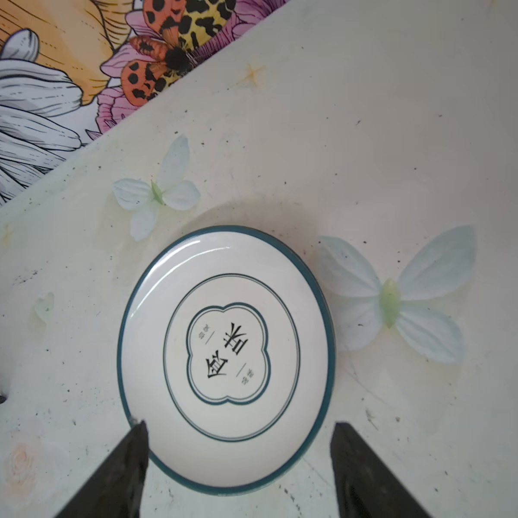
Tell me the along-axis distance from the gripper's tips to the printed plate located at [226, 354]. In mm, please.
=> 116 mm along the approach axis.
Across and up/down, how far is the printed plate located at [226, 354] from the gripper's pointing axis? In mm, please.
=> The gripper should go 8 mm left and 68 mm down.
